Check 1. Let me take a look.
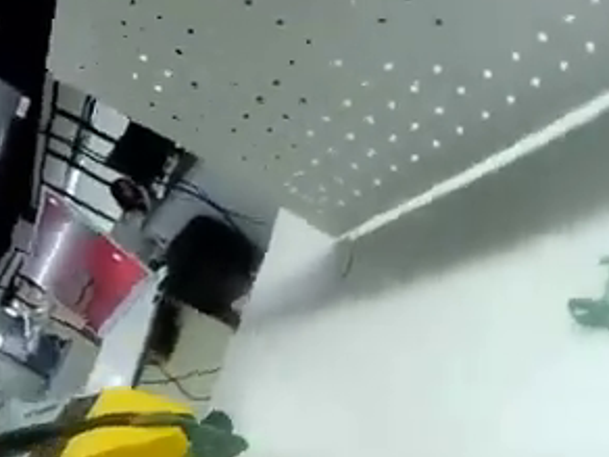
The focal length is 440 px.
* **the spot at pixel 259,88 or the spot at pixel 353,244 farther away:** spot at pixel 353,244
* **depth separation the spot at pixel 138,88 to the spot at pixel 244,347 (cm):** 20.0
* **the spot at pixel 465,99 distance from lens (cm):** 30.8
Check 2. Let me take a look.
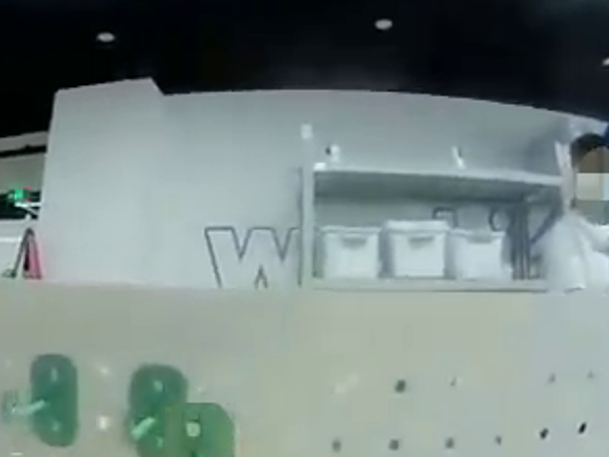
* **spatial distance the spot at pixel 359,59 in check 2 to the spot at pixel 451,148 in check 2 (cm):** 85.4
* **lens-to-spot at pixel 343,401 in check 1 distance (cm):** 35.8
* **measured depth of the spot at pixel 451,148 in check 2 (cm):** 291.9
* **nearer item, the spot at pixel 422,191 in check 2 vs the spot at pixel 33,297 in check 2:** spot at pixel 33,297 in check 2
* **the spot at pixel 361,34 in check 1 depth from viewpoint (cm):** 28.7
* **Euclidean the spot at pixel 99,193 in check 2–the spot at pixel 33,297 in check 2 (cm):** 267.4
